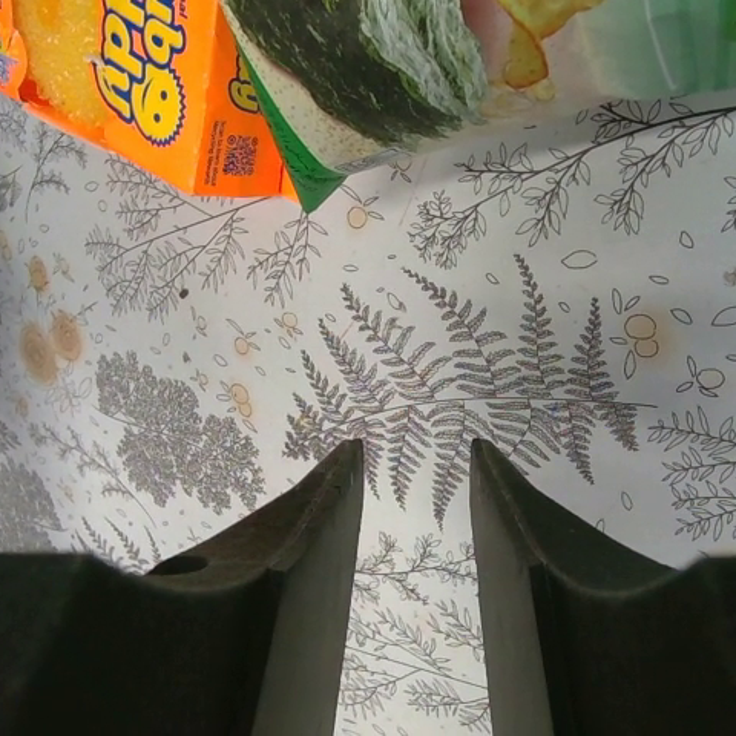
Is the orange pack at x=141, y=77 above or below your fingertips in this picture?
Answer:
above
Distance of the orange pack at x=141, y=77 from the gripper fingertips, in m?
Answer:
0.155 metres
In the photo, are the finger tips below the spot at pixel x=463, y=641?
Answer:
no
